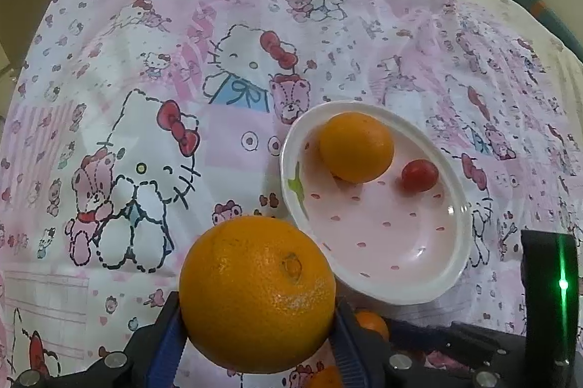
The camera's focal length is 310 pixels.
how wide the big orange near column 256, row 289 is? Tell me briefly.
roughly 5.5 cm
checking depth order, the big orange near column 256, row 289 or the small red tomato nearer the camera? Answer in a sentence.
That would be the big orange.
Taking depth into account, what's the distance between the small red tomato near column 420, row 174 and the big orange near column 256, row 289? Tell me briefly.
Close to 24.1 cm.
